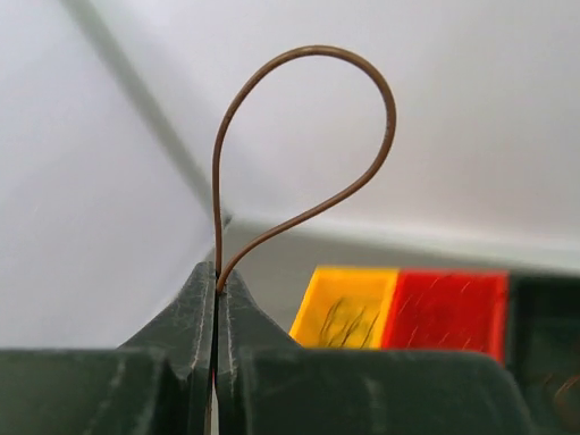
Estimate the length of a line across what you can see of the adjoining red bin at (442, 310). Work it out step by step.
Physical size ≈ 12.3 cm
Edges: (391, 309), (505, 318)
Apparent size = √((505 - 391)² + (318 - 309)²) = 114 px
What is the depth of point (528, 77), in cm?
44.2
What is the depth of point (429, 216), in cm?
65.8
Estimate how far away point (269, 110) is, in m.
0.692
